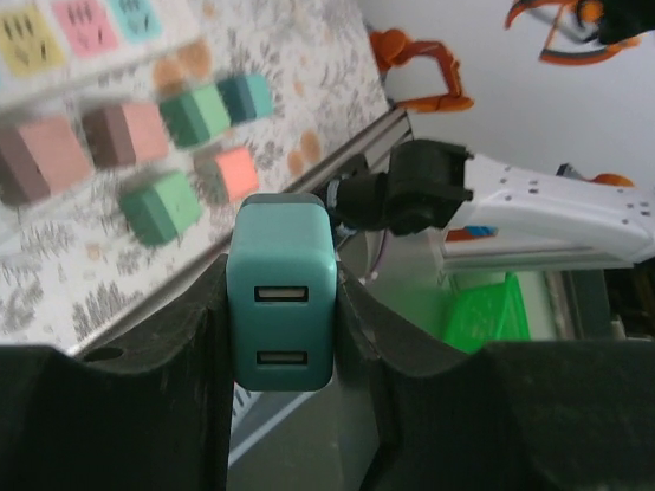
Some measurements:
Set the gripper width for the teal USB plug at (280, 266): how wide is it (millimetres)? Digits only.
25
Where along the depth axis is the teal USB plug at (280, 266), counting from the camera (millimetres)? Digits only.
106
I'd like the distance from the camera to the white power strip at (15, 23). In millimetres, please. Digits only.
248
